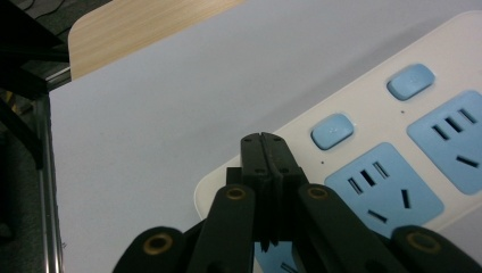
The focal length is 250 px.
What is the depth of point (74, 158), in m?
0.180
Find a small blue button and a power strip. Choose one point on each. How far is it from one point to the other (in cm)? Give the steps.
Small blue button: pixel (407, 83), depth ~ 11.1 cm
Power strip: pixel (385, 142), depth ~ 10.7 cm
Offset in the image plane ~ 2.9 cm
Depth offset = 11.1 - 10.7 = 0.4 cm
Total distance = sqrt(offset in the image plane**2 + depth offset**2) = sqrt(2.9**2 + 0.4**2) = 2.9 cm
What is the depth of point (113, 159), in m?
0.173
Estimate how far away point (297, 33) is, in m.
0.169
